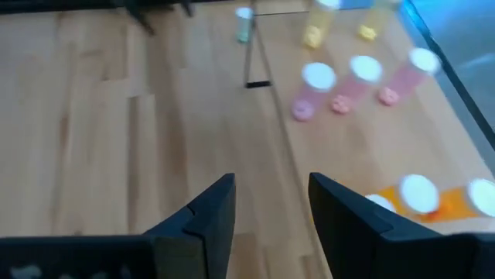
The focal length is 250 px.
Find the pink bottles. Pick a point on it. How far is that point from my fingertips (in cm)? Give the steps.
Where the fingertips would meet: at (276, 182), depth ≈ 10.9 cm
Pink bottles: at (360, 74), depth ≈ 21.0 cm
Ahead = object depth - fingertip depth = 21.0 - 10.9 = 10.1 cm
Right of the fingertips ≈ 8.0 cm
Down from the fingertips ≈ -7.4 cm
Total distance = √(ahead² + right² + down²) = √(10.1² + 8.0² + (-7.4)²) = 14.9 cm
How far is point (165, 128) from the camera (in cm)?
40.0
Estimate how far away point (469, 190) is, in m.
0.175
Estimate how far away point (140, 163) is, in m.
0.373
